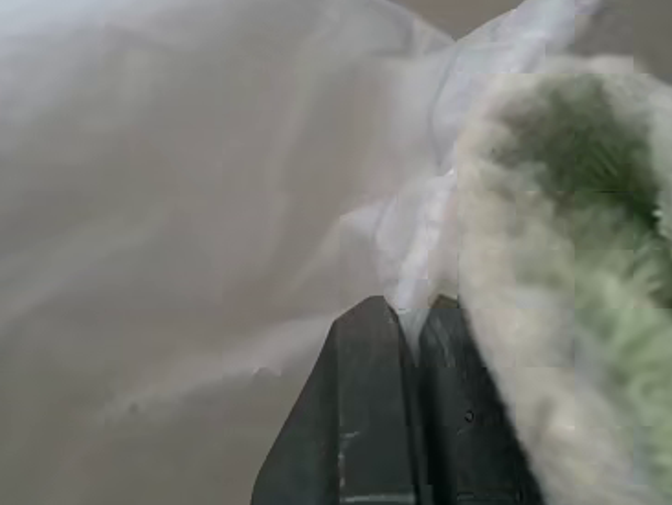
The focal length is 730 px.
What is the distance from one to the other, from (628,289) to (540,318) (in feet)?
0.045

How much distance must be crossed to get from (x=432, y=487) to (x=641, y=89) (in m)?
0.046

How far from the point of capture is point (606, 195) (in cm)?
7.8

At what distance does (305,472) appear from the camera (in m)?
0.063

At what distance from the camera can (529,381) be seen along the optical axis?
0.201ft

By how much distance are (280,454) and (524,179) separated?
0.037 m

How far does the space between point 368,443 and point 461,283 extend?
18 mm

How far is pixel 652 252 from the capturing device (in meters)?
0.073

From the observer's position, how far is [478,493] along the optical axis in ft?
0.192

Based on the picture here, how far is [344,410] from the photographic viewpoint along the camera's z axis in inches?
2.61

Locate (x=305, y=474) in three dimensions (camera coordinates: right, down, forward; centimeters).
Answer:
(-0.3, 2.0, 6.3)

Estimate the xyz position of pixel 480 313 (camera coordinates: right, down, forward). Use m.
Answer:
(0.013, 0.006, 0.066)

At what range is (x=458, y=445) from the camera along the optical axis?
0.204 ft

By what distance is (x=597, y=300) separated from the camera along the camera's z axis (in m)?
0.072

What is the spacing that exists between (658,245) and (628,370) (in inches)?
0.57

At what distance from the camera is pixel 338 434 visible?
0.212 ft

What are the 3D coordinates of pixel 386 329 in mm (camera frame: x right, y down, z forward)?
(5, 8, 77)
